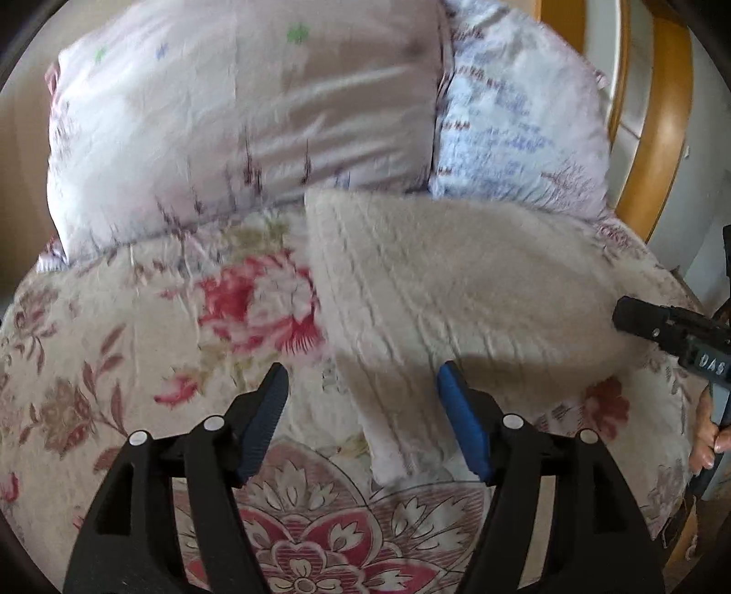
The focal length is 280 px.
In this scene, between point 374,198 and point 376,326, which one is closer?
point 376,326

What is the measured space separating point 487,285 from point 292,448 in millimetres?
135

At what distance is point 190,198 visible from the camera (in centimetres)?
22.6

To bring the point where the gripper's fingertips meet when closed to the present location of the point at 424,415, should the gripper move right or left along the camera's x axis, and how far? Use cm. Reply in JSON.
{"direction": "right", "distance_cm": 2.6}

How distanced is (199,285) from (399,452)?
0.193 metres

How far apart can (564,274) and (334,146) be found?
0.787ft

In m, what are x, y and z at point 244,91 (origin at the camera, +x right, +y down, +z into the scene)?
(-0.105, -0.182, 0.180)

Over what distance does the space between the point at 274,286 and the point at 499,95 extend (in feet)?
1.184

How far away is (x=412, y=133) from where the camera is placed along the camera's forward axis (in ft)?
0.930

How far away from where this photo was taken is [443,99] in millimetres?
284

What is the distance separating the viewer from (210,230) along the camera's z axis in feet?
0.827

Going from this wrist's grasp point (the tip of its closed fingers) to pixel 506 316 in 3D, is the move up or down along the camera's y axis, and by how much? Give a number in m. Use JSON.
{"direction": "up", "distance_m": 0.025}

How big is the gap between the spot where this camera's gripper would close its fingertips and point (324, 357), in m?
0.039

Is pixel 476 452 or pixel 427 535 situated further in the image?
pixel 427 535

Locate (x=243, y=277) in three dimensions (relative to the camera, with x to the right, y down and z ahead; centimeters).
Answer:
(-9.6, -1.7, 21.0)

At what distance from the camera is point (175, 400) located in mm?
133

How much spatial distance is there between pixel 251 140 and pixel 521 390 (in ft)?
0.909

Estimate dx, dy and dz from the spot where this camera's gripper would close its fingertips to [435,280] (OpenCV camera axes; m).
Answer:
(0.037, -0.044, 0.012)

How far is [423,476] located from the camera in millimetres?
115

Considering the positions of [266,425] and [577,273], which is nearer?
[266,425]

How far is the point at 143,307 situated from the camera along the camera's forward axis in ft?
0.588

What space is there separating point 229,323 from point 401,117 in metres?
0.275

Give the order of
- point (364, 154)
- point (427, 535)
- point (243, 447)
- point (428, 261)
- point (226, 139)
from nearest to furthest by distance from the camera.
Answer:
point (243, 447) → point (427, 535) → point (428, 261) → point (226, 139) → point (364, 154)

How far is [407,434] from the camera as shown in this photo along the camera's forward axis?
0.103m

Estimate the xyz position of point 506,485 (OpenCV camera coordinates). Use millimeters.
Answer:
(34, 45, 49)

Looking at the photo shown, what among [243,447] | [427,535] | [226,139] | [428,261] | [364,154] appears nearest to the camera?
[243,447]

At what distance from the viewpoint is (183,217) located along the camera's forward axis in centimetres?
24.0
